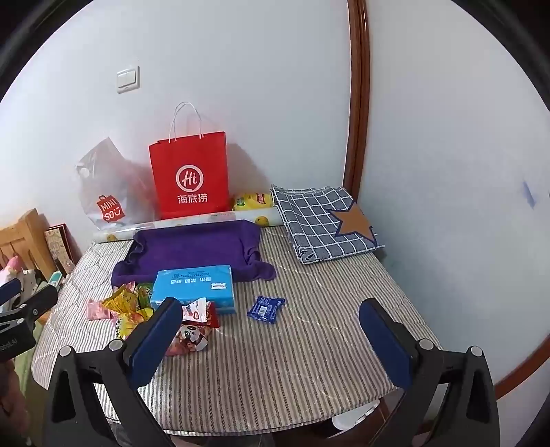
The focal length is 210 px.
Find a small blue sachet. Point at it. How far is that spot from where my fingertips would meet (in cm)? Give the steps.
Where the fingertips would meet: pixel (273, 297), depth ≈ 12.9 cm
Small blue sachet: pixel (265, 308), depth ≈ 37.8 cm
Forward = object depth - fingertip depth = 37.8 - 12.9 = 24.9 cm
Right of the fingertips ≈ -1.2 cm
Down from the fingertips ≈ 9.3 cm
Distance = √(forward² + right² + down²) = √(24.9² + (-1.2)² + 9.3²) = 26.6 cm
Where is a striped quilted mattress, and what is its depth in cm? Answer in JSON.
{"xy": [275, 371], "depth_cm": 28.6}
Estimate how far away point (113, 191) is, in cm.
48.3
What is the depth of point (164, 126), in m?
0.560
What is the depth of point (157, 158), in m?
0.510
